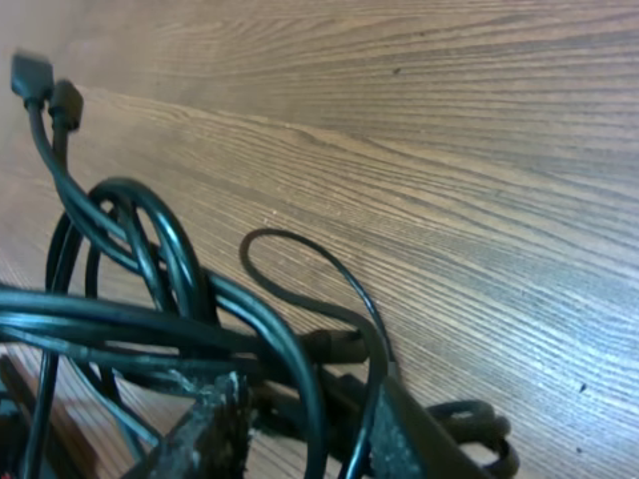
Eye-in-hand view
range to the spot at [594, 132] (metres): 0.260
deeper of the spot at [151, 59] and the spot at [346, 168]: spot at [151, 59]
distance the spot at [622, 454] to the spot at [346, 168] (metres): 0.248
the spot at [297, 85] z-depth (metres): 0.420
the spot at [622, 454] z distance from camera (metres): 0.202
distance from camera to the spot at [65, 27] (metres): 0.829
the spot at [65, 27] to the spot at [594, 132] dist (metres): 0.940
